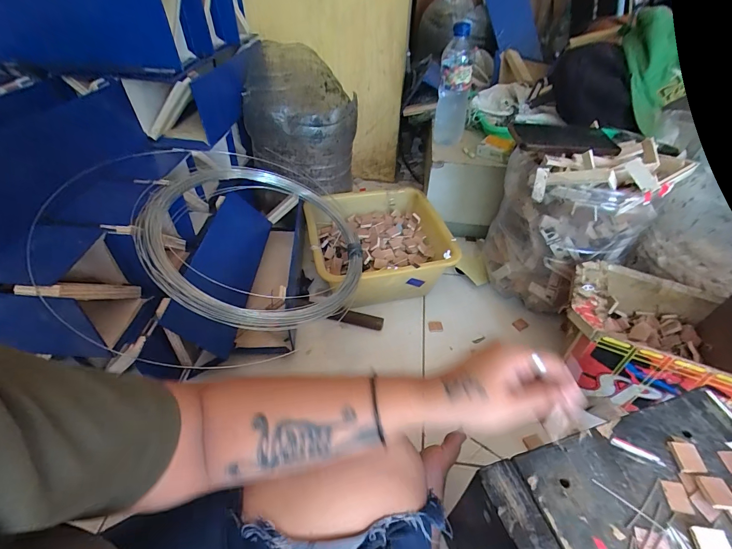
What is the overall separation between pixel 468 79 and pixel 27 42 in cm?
76.3

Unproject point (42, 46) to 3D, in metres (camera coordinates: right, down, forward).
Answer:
(-0.508, -0.358, 0.565)

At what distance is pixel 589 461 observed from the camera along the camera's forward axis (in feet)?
1.066

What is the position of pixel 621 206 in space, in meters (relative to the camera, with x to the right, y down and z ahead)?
(0.382, -0.101, 0.539)

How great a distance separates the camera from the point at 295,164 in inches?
29.22

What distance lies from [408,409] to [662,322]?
20.63 inches

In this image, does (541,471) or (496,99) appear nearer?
(541,471)

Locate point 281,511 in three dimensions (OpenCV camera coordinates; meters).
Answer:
(-0.071, 0.197, 0.299)

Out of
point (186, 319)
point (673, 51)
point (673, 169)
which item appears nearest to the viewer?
point (186, 319)

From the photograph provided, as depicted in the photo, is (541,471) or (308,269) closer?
(541,471)

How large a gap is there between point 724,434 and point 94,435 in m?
0.517

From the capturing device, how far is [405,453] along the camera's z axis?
34.3 centimetres

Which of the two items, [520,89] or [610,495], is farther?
[520,89]

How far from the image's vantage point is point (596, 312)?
499 mm

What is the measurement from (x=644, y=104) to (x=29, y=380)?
3.407ft

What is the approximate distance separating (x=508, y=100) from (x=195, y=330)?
872 mm

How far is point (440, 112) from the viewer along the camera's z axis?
80.3 centimetres

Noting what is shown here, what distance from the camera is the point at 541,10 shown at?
120.2cm

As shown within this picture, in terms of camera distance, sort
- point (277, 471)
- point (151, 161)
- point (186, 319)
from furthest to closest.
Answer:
point (151, 161) > point (186, 319) > point (277, 471)

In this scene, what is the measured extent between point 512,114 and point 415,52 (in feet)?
2.070

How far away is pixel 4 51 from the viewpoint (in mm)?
572

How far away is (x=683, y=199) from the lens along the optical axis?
55.5 centimetres

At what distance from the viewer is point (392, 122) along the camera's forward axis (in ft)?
3.226
